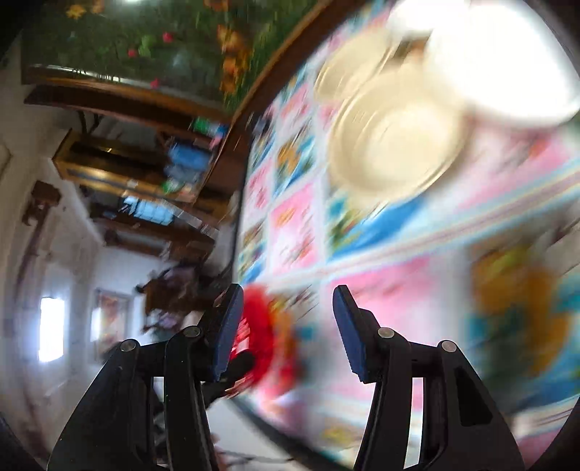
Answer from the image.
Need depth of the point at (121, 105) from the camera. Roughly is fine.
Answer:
It's about 112 centimeters away.
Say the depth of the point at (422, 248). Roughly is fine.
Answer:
It's roughly 14 centimeters from the lens.
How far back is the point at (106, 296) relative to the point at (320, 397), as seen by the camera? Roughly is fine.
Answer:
Around 335 centimeters deeper.
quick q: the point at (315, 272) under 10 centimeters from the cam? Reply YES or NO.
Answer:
NO.
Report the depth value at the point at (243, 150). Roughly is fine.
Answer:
Its depth is about 151 centimeters.
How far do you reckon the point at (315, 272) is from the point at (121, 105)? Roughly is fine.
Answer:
My estimate is 187 centimeters.
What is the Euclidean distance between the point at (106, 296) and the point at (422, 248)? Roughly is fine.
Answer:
Close to 538 centimeters.
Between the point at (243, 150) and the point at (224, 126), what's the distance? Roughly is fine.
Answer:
Close to 23 centimeters.
